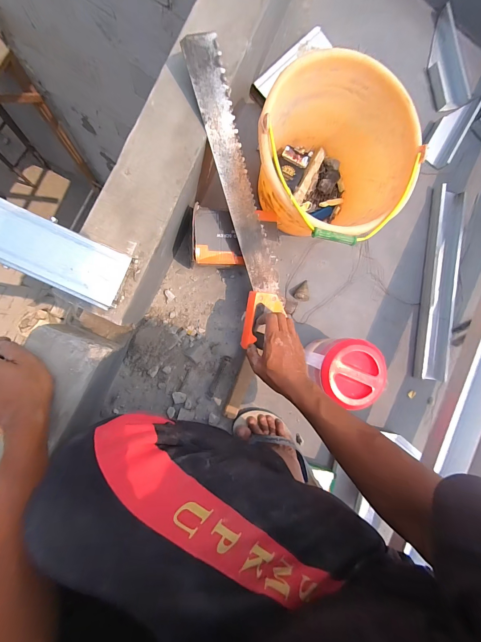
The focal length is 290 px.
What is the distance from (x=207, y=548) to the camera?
0.772 feet

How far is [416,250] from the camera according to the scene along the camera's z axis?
0.752 metres

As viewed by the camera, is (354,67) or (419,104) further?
(419,104)

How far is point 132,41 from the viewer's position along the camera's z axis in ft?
4.923

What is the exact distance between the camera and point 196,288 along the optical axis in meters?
0.654

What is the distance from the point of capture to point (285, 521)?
11.84 inches

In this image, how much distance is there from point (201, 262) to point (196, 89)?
0.266 m

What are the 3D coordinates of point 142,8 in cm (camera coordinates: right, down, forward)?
(-44.1, -140.3, 128.0)

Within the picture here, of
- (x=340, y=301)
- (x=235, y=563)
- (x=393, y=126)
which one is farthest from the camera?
(x=340, y=301)

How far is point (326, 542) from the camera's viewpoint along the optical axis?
325 millimetres

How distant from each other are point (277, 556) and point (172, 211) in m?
0.449

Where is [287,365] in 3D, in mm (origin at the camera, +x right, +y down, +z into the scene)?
(79, 74, 479)

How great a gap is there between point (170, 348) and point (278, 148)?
1.714ft

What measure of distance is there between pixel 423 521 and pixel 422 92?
996 millimetres

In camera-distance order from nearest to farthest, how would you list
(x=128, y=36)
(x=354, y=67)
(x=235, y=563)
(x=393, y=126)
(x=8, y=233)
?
1. (x=235, y=563)
2. (x=8, y=233)
3. (x=354, y=67)
4. (x=393, y=126)
5. (x=128, y=36)

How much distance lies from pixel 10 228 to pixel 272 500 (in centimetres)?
44.6

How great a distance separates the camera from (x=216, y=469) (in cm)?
27.5

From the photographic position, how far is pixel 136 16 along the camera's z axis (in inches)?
53.41

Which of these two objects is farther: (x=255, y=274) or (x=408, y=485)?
(x=255, y=274)

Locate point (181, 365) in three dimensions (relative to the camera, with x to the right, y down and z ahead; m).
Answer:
(-0.133, 0.100, 0.644)

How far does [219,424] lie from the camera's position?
66.2 centimetres

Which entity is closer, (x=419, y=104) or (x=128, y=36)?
(x=419, y=104)

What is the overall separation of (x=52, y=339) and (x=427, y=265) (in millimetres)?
845
